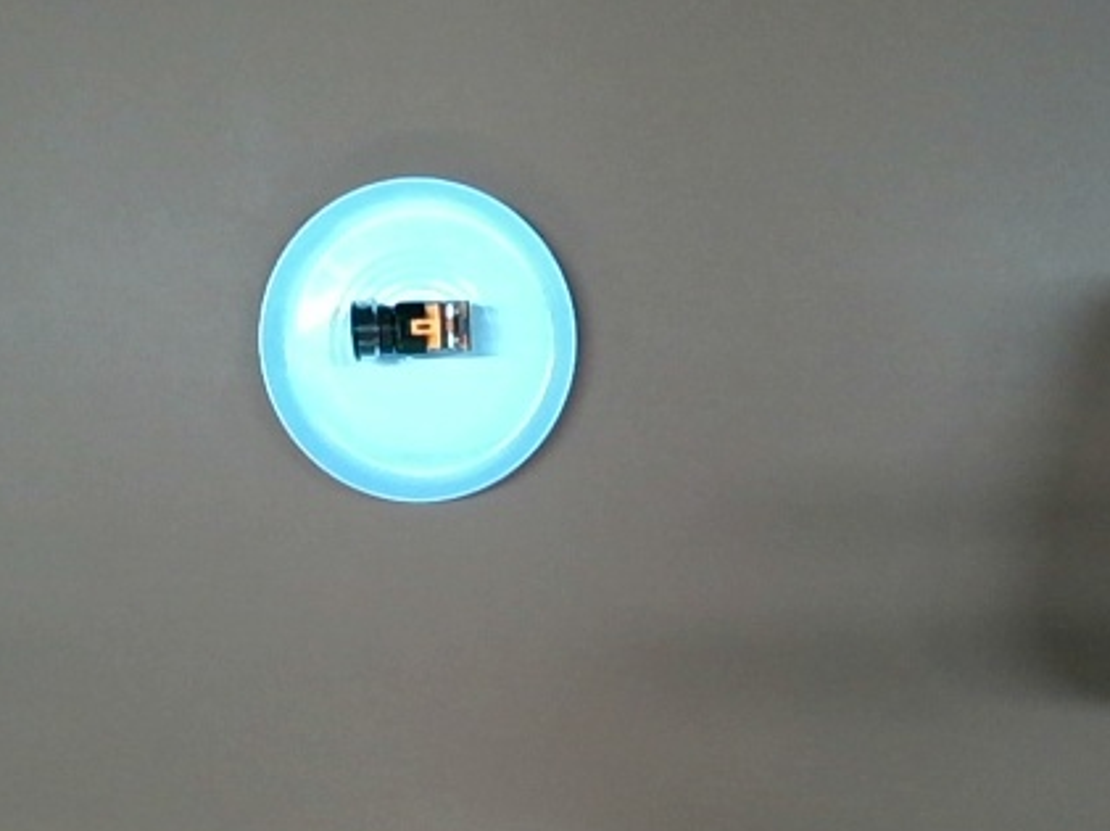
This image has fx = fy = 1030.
**I'm curious how wide the blue plate is.**
About 18.3cm, judging by the image.

